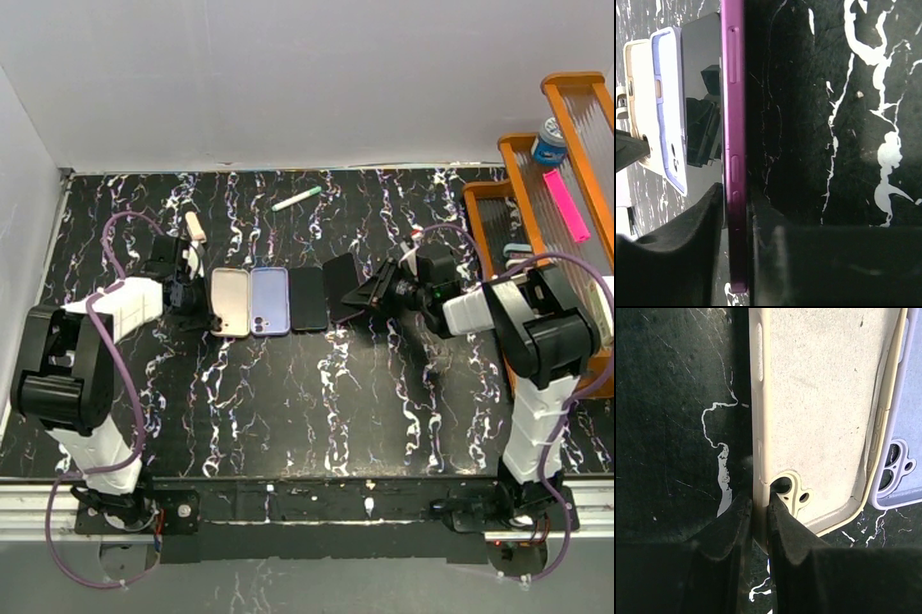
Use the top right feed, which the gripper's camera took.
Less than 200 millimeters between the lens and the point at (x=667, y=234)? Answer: yep
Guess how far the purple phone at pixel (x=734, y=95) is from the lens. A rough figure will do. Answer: 103 millimeters
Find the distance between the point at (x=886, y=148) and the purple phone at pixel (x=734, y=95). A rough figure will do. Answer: 56 millimeters
